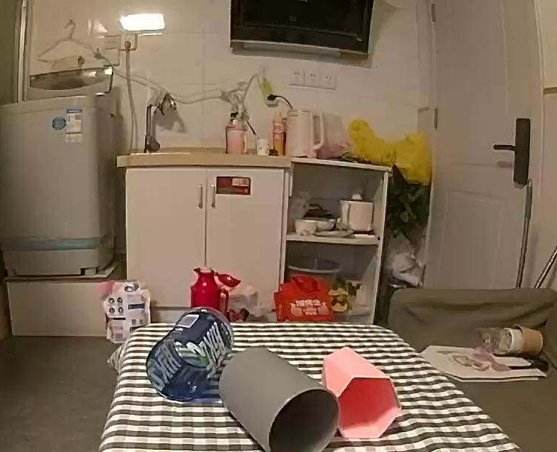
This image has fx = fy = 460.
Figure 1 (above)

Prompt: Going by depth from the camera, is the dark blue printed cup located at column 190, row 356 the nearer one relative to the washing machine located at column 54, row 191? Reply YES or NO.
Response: YES

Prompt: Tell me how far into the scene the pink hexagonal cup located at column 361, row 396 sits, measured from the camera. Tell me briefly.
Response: Maybe 1.3 feet.

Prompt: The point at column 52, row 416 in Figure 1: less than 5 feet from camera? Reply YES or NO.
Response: YES

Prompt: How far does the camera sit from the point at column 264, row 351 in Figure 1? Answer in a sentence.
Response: The depth is 1.3 feet.

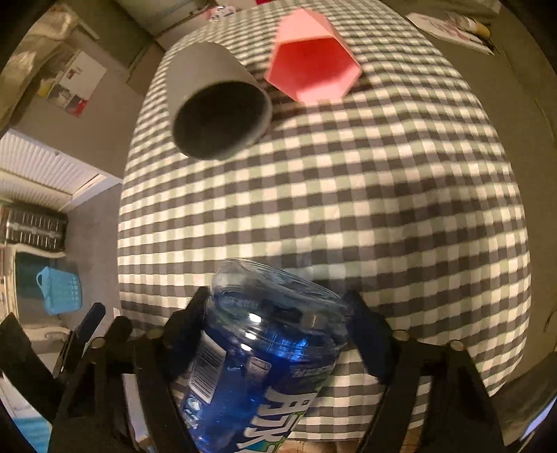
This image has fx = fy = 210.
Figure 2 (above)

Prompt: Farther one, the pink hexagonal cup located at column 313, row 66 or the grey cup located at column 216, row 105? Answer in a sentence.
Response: The grey cup is the more distant one.

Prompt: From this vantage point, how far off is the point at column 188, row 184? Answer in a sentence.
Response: The depth is 0.6 feet.

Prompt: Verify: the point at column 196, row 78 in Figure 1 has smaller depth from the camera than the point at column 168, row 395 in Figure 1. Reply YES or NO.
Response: NO

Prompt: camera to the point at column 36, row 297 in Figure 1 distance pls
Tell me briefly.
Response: Around 5.9 feet.

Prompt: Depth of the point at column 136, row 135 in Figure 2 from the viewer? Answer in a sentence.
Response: It's roughly 0.7 feet from the lens.

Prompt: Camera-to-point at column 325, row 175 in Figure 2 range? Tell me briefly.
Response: 0.4 feet.

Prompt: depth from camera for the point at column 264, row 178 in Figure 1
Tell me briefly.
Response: About 6.6 feet from the camera.

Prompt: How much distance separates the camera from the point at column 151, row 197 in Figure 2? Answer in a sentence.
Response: The camera is 0.6 feet from the point at column 151, row 197 in Figure 2.

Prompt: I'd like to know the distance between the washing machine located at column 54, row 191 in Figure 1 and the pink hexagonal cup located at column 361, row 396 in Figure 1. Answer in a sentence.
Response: They're about 5.7 feet apart.

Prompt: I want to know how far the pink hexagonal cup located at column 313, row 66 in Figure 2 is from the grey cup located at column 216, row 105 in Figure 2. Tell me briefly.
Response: 0.3 feet

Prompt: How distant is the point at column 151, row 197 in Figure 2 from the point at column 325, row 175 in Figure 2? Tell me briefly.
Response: 0.5 feet

